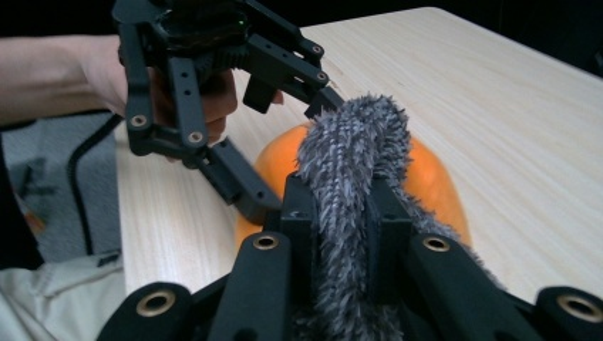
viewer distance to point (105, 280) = 31.1 cm
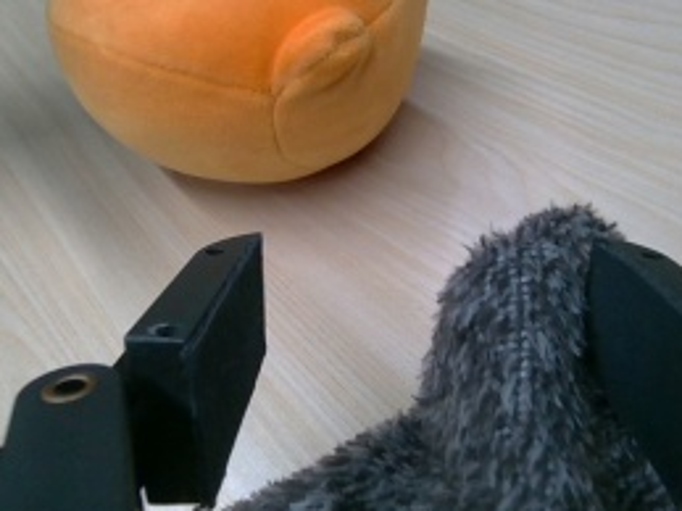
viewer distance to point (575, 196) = 20.1 cm
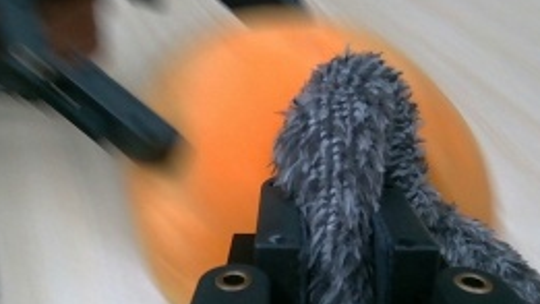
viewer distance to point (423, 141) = 11.1 cm
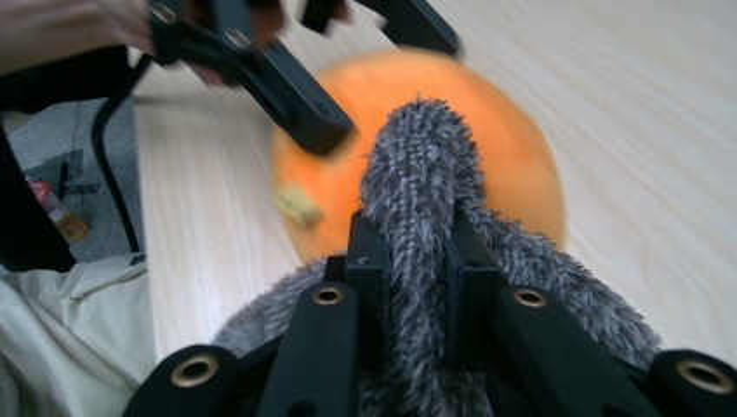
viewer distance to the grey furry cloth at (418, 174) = 9.1 cm
